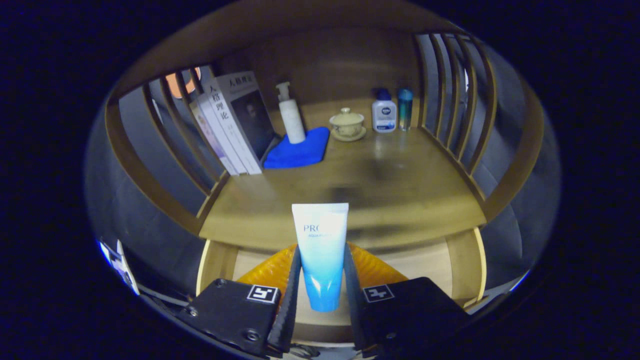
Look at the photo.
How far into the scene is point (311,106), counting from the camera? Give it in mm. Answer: It's roughly 353 millimeters from the lens.
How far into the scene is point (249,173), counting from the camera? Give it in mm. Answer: Its depth is about 336 millimeters.
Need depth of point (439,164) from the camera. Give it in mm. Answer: Approximately 256 millimeters.
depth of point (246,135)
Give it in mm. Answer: It's 281 millimeters away.
